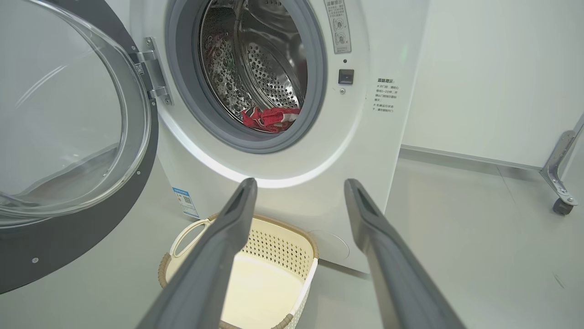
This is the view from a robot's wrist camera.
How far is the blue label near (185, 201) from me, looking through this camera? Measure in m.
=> 0.661 m
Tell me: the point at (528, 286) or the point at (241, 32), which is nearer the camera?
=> The point at (528, 286)
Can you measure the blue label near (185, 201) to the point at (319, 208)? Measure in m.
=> 0.418 m
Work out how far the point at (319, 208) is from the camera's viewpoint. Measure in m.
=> 0.474 m
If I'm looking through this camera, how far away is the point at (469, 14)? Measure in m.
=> 0.683 m
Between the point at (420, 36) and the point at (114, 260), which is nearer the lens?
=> The point at (420, 36)
